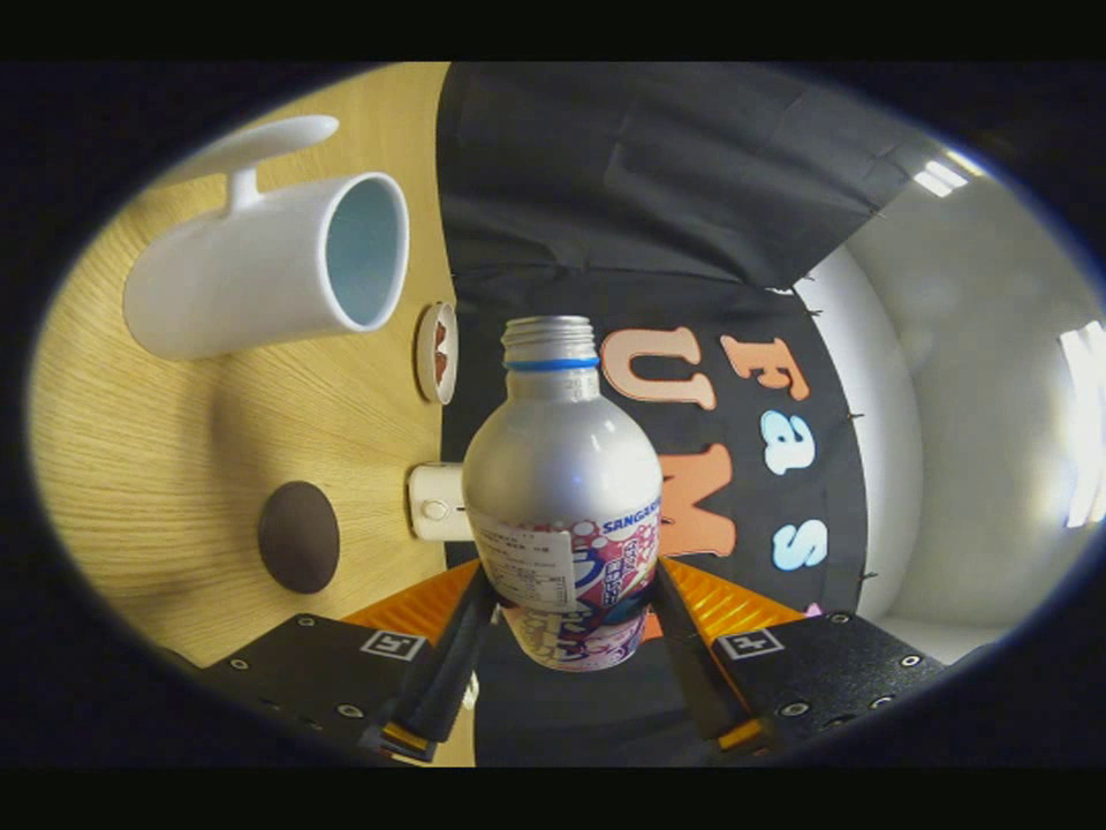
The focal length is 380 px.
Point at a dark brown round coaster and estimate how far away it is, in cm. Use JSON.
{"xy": [294, 534], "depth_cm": 18.7}
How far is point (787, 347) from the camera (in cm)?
105.4
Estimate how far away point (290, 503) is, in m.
0.19
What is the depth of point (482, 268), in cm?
96.3
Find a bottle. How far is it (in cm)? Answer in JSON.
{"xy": [560, 468], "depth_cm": 9.9}
